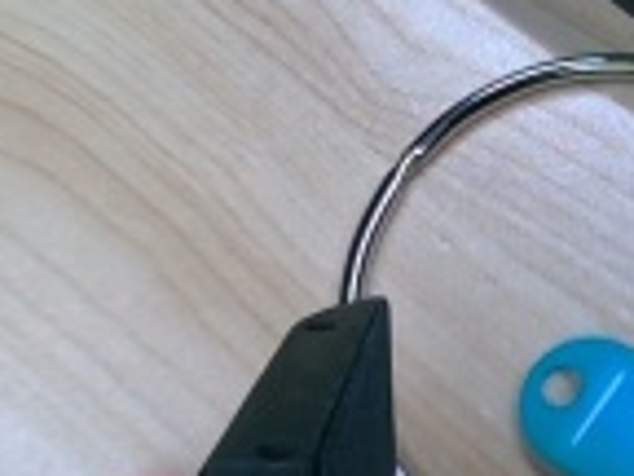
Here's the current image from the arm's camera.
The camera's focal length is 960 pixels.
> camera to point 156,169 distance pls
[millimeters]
I'd estimate 169 millimeters.
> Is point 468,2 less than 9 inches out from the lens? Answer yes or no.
Yes
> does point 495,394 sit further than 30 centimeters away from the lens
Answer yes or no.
No
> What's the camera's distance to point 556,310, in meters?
The depth is 0.150 meters.
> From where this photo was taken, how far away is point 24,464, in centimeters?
Around 15.7 centimeters.
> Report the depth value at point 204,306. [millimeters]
I'd estimate 160 millimeters.
